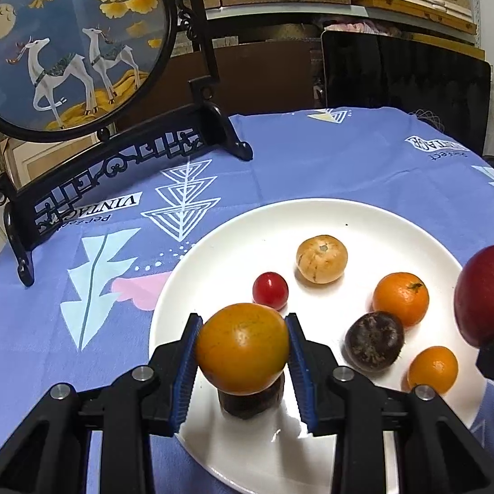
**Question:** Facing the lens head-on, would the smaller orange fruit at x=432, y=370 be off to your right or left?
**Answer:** Left

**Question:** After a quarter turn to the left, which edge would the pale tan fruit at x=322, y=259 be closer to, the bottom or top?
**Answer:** Top

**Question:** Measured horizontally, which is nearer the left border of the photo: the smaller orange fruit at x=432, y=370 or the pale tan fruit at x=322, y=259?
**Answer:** The pale tan fruit

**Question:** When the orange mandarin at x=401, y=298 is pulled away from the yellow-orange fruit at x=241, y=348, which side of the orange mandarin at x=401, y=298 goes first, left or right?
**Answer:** Right

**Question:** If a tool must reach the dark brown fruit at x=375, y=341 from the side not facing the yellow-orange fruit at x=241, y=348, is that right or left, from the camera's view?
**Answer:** Right

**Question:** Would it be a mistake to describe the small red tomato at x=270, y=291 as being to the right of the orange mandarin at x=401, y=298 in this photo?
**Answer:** Yes

